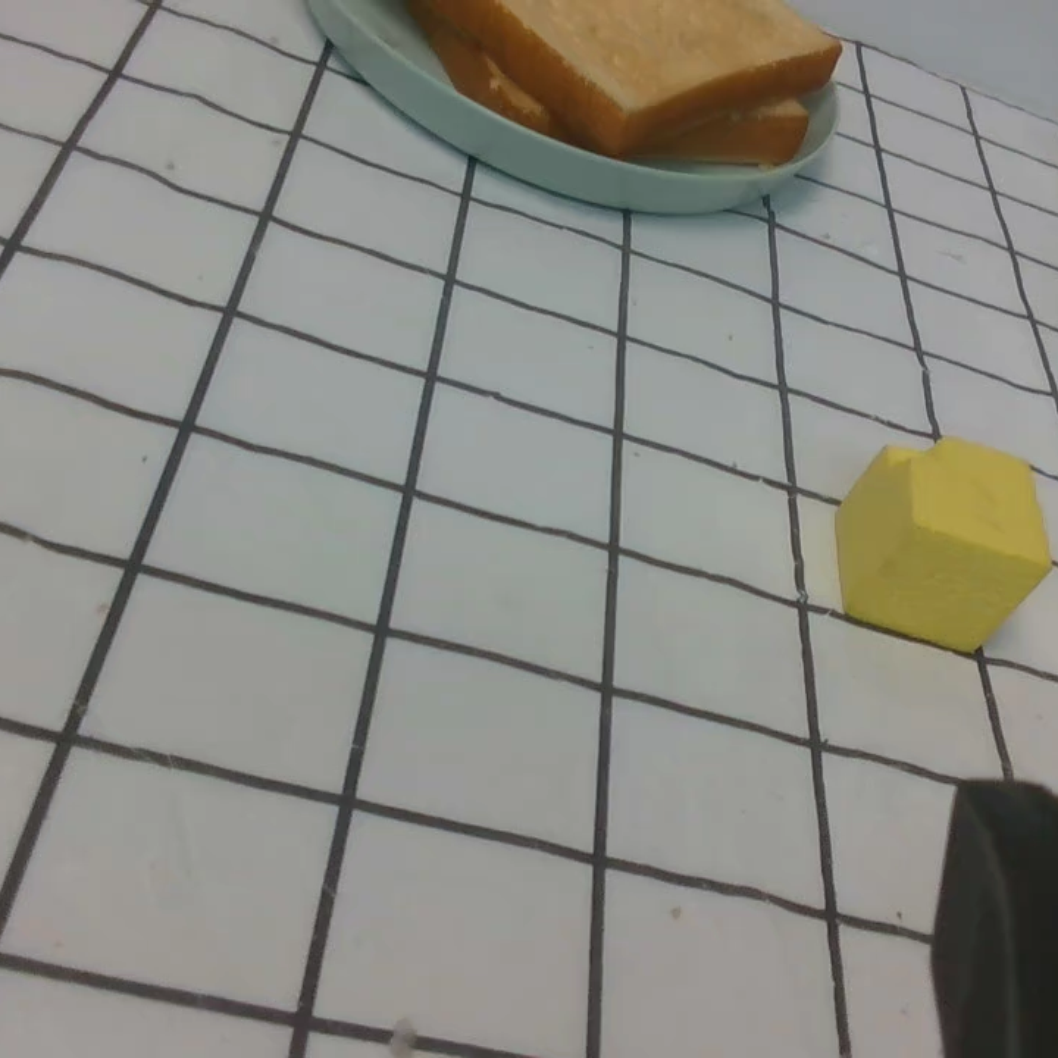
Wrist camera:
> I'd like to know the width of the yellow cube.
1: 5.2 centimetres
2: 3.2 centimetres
1
